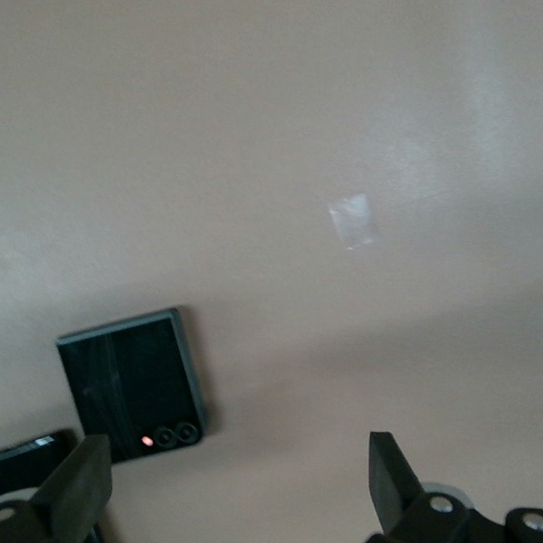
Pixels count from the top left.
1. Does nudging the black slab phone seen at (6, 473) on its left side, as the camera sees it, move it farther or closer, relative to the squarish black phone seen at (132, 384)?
closer
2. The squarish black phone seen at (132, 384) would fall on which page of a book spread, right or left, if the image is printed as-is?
left
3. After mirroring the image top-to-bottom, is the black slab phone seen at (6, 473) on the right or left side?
left
